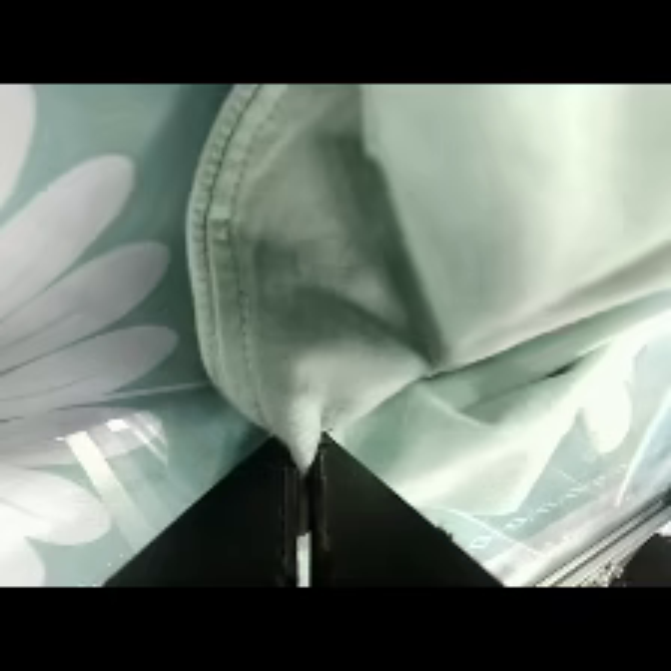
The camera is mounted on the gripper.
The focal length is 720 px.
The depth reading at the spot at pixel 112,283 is 138 mm.
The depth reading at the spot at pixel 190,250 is 144 mm.
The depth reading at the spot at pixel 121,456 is 158 mm.
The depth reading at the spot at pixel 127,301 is 142 mm.
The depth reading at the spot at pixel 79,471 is 152 mm.
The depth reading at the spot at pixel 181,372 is 159 mm.
